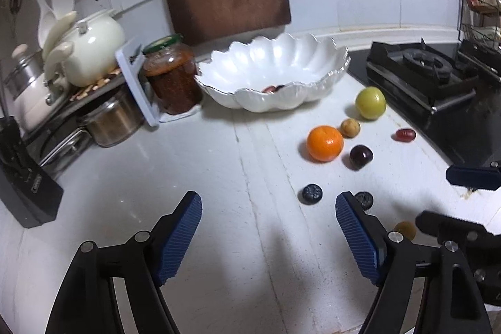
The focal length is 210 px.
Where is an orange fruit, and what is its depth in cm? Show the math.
Location: (325, 140)
Edge pixels: (325, 125), (325, 161)
Span in the image = 161 − 125 = 36 px
Actual span ≈ 4.3 cm
Distance = focal length × actual span ÷ span in the image = 210 × 4.3 ÷ 36 = 25.1 cm
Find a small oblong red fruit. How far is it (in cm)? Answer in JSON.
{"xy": [406, 134], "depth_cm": 25.0}
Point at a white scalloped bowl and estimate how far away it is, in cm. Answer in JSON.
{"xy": [308, 65], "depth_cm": 44.4}
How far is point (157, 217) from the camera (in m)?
0.229
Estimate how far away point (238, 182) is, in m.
0.255
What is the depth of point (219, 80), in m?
0.414
